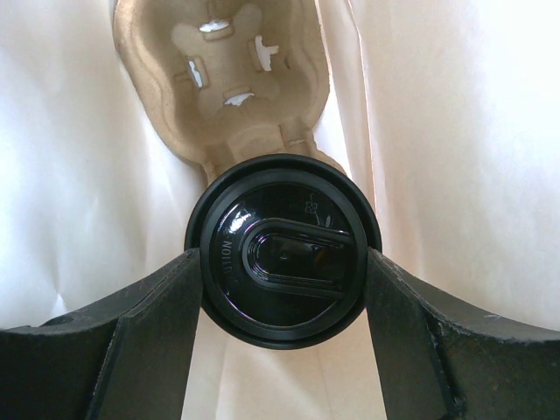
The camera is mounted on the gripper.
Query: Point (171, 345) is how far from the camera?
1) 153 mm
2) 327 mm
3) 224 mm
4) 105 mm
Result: 4
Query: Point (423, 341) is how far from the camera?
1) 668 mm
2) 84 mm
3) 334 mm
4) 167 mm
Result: 2
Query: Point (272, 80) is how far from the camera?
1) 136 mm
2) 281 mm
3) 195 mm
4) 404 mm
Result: 3
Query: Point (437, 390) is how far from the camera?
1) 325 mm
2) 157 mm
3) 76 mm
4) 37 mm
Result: 3
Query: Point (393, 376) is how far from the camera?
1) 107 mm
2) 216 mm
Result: 1
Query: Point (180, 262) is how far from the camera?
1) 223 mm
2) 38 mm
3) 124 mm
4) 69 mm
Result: 3
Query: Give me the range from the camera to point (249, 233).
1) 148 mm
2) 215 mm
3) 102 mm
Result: 1
